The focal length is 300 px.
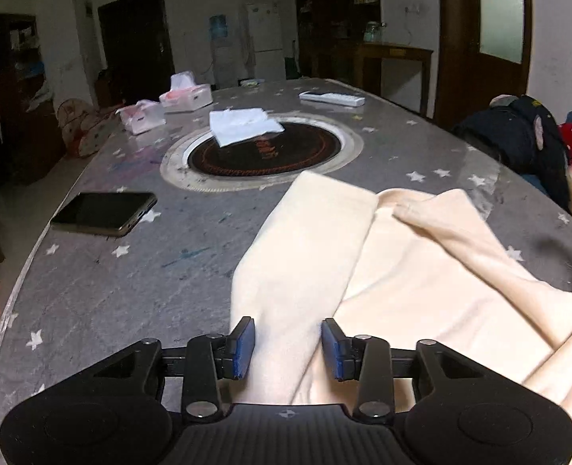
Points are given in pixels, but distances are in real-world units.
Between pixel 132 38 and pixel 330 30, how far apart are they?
2.868 meters

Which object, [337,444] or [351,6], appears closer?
[337,444]

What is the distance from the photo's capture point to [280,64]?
3955 millimetres

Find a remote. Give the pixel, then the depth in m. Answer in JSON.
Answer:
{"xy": [333, 97], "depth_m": 0.618}

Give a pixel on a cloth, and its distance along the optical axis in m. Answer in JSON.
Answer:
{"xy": [243, 125], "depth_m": 0.515}

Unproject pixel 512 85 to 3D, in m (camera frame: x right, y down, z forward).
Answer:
(1.631, -1.112, 1.482)

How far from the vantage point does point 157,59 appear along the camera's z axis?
11.892 feet

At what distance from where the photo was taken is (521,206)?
0.278m

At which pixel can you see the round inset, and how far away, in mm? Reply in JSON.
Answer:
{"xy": [265, 151], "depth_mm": 429}

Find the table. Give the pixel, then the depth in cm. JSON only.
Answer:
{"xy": [87, 291], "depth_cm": 22.0}

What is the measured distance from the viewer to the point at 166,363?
8.9cm

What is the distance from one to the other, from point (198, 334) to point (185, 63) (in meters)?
4.760

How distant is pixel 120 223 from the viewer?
286 mm

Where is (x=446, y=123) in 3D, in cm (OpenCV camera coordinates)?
(134.8, -94.5, 212.7)

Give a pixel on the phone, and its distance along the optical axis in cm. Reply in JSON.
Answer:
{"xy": [103, 213], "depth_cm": 30.7}

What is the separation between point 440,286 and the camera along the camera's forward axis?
0.190 meters

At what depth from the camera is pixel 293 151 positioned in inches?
16.44

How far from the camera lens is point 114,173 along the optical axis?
43.1 cm

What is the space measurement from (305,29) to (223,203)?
468.5 cm

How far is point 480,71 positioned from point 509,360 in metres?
2.528

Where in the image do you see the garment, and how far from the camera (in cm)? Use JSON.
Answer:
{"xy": [386, 259], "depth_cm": 21.7}

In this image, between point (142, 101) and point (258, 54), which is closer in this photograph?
point (142, 101)

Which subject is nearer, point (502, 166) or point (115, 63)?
point (502, 166)
